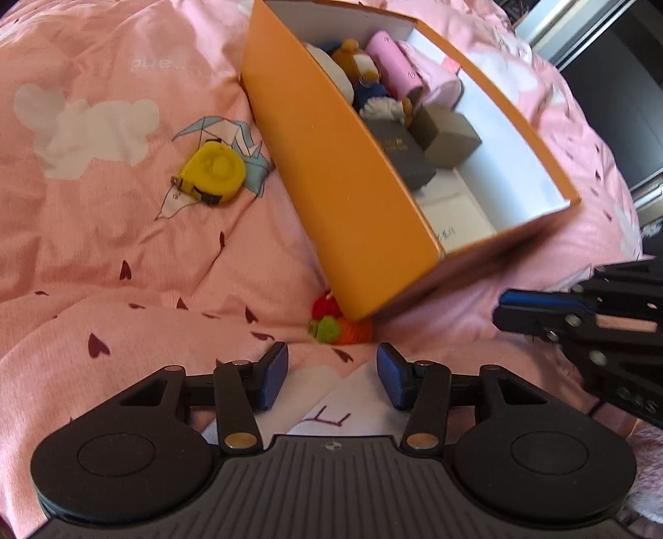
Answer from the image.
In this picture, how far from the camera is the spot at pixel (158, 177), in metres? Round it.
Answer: 0.21 m.
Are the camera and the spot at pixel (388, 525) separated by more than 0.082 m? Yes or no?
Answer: No.
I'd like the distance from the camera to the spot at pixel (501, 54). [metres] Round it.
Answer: 0.35 m.
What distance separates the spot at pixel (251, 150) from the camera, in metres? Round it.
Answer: 0.26 m.
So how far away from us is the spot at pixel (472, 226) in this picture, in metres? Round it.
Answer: 0.30 m.
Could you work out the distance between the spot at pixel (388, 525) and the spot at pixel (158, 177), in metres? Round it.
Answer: 0.26 m.
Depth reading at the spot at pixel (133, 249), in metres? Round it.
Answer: 0.19 m.
